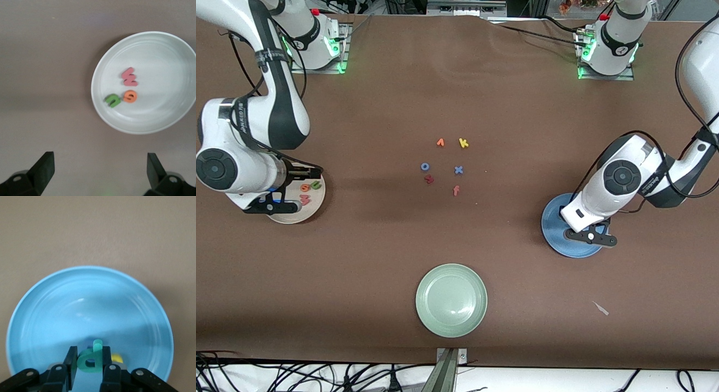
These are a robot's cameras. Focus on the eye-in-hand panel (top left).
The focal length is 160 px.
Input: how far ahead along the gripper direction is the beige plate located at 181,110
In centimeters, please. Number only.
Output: 15.7
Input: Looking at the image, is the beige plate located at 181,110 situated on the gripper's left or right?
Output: right
